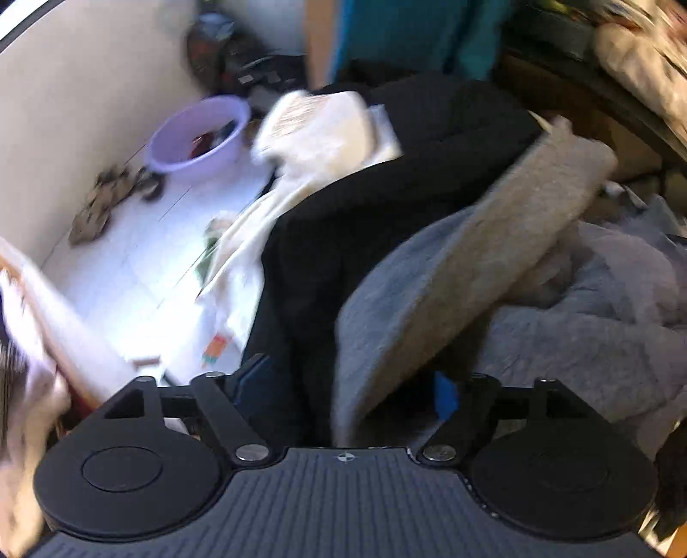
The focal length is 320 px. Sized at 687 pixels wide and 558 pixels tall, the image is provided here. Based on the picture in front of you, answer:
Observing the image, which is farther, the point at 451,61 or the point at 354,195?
the point at 451,61

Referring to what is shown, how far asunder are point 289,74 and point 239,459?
1.20 metres

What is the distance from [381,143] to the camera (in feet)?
0.91

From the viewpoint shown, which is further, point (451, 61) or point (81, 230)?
point (81, 230)

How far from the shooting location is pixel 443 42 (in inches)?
12.01

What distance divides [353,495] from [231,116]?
1.49 meters

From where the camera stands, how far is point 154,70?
112.1 centimetres

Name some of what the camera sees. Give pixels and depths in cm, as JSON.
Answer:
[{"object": "black garment", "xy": [344, 215], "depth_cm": 22.5}, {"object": "purple basin", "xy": [198, 133], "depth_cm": 128.2}, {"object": "grey knit garment", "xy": [451, 275], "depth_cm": 14.0}]

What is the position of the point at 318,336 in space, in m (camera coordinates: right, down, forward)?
(-0.021, 0.043, 0.243)

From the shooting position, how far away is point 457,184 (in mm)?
214

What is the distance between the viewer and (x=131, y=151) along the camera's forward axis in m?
1.30

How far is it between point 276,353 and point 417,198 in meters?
0.17

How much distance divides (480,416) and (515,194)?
0.394 ft

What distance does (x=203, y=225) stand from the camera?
3.628 feet

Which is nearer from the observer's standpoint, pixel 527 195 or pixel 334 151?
pixel 527 195

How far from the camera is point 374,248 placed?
0.737 ft

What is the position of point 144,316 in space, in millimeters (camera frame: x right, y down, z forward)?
(-713, 124, 954)

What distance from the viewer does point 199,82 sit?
4.114 feet
